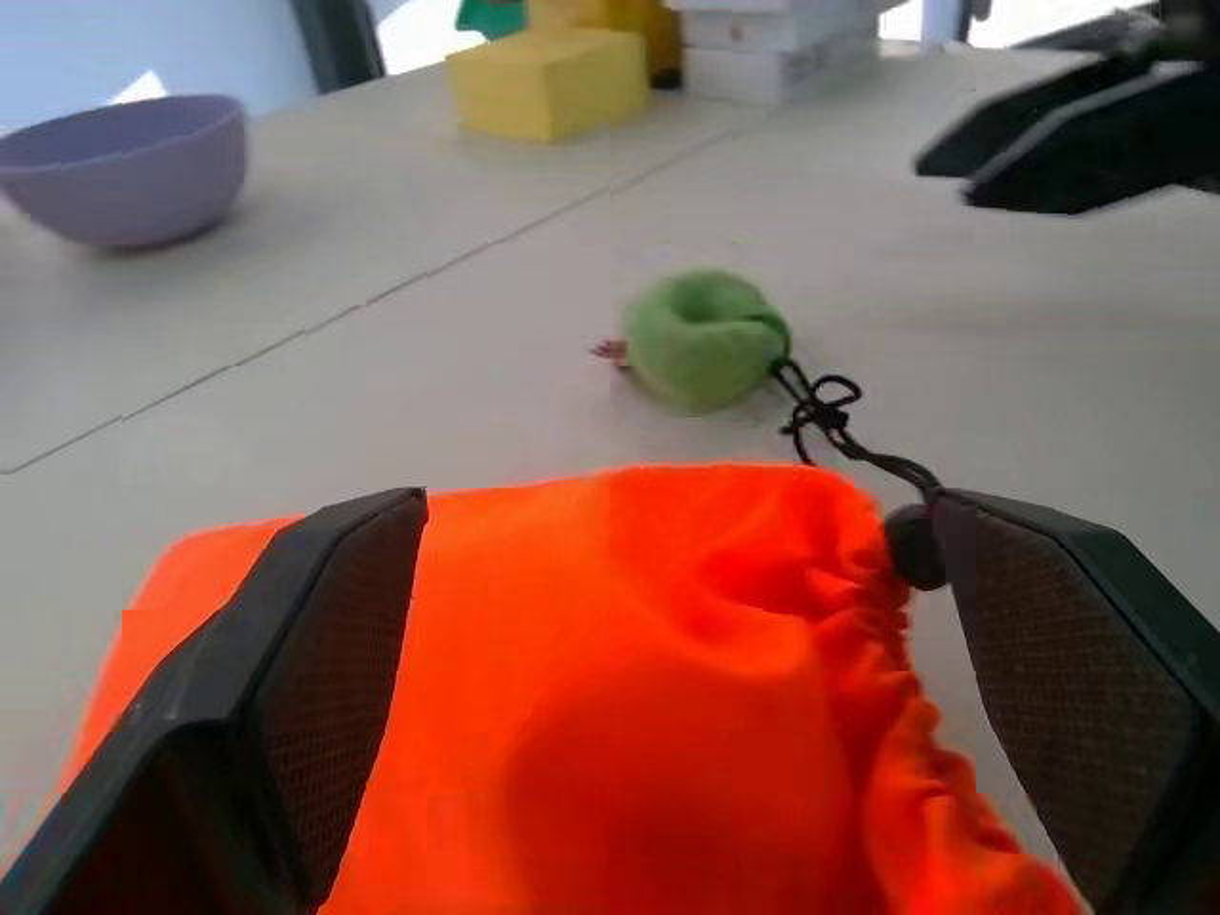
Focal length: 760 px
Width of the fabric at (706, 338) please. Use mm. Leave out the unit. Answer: 49
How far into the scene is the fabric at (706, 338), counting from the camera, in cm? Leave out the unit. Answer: 23.0
